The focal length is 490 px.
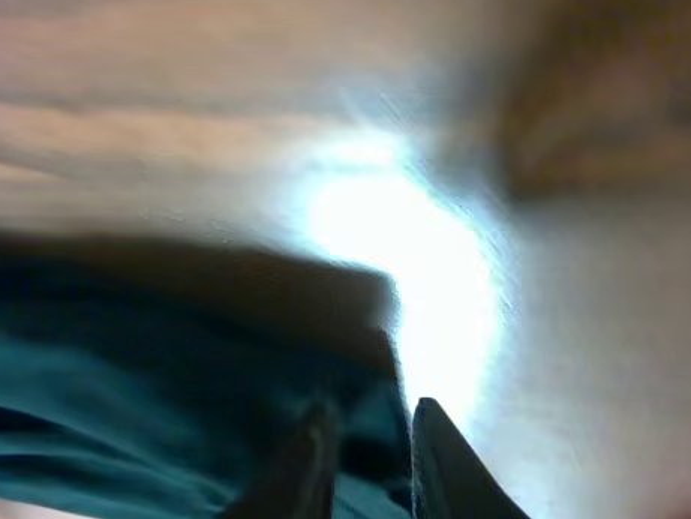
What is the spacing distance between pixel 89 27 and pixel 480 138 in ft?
0.34

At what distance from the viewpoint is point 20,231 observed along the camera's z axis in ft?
0.59

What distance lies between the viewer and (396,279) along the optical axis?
0.14m

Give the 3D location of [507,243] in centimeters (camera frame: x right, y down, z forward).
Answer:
(4.0, -0.4, 11.9)

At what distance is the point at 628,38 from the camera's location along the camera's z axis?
9.0 centimetres

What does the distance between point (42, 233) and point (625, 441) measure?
202mm

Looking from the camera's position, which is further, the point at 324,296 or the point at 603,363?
the point at 324,296

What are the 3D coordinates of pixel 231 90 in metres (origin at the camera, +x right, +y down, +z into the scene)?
(-0.029, -0.043, 0.125)

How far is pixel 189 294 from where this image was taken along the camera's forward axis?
0.542 feet

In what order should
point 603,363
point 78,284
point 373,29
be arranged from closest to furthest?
1. point 373,29
2. point 603,363
3. point 78,284

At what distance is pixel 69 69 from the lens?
5.46 inches

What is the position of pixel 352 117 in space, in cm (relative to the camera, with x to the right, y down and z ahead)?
(0.2, -3.4, 11.7)

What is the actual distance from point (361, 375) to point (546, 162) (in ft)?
0.27

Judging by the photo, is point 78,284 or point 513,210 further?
point 78,284

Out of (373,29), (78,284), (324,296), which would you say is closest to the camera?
(373,29)

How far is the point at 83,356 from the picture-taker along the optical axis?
0.15m

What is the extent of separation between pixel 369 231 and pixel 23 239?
5.23 inches

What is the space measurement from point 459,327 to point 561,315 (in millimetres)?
27

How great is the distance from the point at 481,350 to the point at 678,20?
90 millimetres

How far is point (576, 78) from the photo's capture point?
0.316 feet

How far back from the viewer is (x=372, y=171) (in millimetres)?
122

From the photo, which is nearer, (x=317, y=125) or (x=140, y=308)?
(x=317, y=125)

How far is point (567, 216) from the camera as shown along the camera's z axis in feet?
0.36
